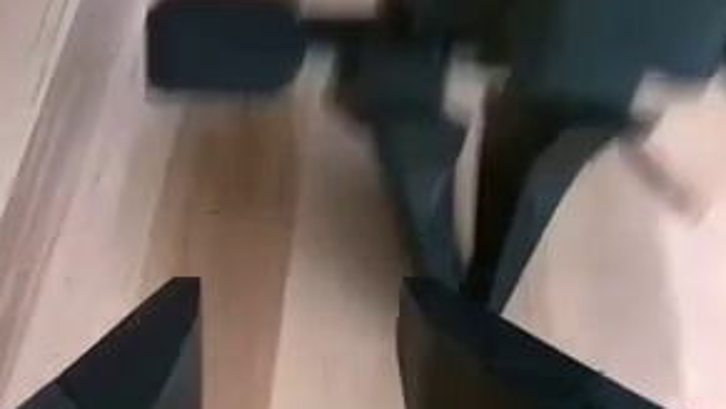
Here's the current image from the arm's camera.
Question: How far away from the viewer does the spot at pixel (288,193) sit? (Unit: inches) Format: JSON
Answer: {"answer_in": 10.2}

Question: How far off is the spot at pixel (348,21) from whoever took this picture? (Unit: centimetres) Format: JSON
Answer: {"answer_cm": 21.1}

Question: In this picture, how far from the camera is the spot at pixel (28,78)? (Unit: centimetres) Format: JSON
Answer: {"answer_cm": 24.6}

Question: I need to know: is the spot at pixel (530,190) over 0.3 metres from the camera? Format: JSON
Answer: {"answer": false}

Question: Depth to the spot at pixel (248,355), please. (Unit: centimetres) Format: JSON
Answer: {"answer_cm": 22.9}

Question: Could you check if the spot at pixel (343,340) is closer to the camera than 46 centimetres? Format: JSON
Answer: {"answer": true}

